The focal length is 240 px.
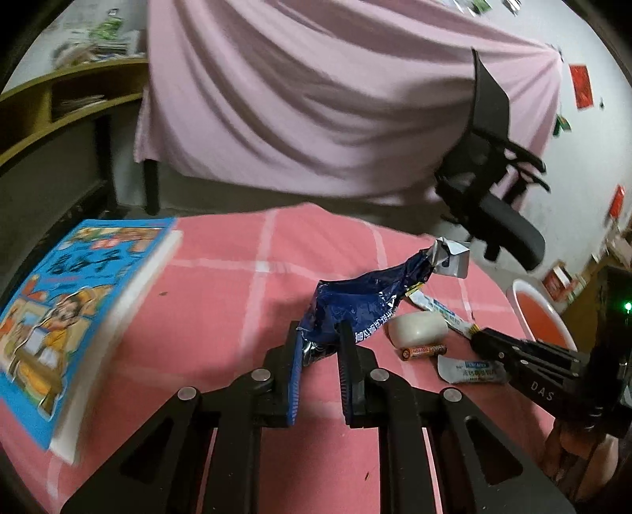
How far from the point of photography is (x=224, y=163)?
775 millimetres

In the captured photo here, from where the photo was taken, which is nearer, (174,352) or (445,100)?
(174,352)

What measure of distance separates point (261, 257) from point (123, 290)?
10.6 centimetres

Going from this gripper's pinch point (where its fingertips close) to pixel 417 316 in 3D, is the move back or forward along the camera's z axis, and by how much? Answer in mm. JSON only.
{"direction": "forward", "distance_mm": 38}

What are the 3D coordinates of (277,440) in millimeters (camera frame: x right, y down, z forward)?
(-19, 82, 93)

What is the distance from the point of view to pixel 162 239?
0.164 metres

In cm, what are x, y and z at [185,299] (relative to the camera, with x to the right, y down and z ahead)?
(-8.7, 2.2, 14.3)

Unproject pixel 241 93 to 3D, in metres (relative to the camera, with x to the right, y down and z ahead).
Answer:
(-0.253, -0.575, 0.624)

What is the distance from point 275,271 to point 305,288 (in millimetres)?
26

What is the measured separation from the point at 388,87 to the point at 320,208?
73.2cm

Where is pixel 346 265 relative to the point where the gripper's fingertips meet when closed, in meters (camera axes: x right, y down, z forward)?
(0.025, -0.036, 0.073)

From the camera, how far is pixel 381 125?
762mm

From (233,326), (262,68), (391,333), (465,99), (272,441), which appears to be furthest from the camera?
(465,99)

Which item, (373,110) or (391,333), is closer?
(391,333)

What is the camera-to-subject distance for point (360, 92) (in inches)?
26.02

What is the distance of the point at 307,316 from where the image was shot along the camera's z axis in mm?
117

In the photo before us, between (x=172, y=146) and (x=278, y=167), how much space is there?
411mm

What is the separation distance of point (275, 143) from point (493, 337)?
842mm

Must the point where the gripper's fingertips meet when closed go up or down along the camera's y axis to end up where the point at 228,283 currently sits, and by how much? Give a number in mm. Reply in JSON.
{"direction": "up", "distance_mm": 23}

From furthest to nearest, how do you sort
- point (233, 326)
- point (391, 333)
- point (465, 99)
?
point (465, 99), point (391, 333), point (233, 326)

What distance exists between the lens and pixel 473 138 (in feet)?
1.685

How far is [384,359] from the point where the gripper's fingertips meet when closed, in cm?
5.5

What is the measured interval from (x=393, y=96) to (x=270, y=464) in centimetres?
96.0

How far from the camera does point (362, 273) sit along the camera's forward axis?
7.99 inches

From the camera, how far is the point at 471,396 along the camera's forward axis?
0.135m

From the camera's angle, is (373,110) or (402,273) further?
(373,110)

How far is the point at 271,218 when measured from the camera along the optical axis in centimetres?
21.9
